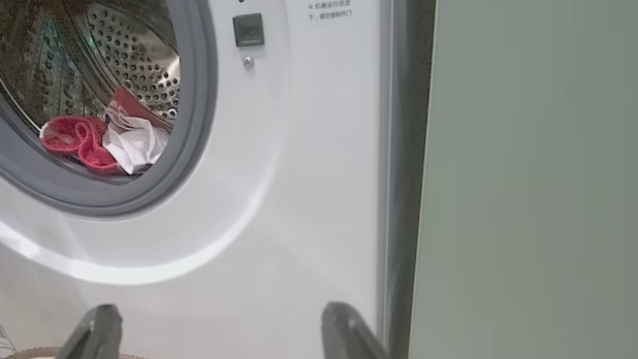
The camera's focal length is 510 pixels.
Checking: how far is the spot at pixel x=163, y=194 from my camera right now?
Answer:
The depth is 51.3 centimeters.
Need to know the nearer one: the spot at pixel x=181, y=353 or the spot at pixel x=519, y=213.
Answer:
Should be the spot at pixel x=519, y=213.
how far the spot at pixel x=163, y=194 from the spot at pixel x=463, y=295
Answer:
I'd say 30.6 centimeters.
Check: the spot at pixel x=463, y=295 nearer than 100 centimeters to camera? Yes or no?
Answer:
Yes.
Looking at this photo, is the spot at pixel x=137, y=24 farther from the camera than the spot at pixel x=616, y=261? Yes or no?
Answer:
Yes.
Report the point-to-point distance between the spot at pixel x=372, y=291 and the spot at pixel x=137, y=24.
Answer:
I'd say 35.5 centimeters.
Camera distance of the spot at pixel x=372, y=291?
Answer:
Approximately 48.5 centimeters.
